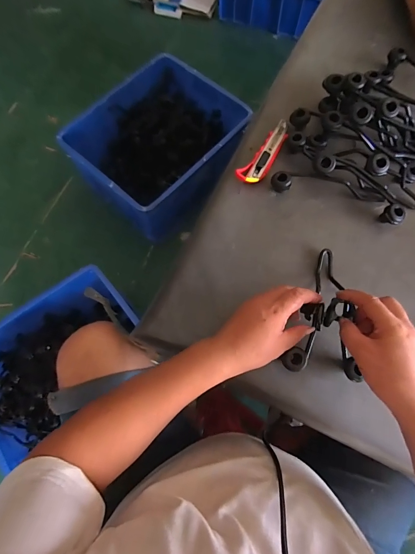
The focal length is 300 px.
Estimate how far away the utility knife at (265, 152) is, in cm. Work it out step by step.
Edge pixels: (286, 124), (237, 178)
Actual size across the view ≈ 13.2 cm
Size in the image = √((286 − 237)² + (178 − 124)²) = 73 px
Depth = focal length × actual size ÷ size in the image = 300 × 13.2 ÷ 73 = 54.2 cm
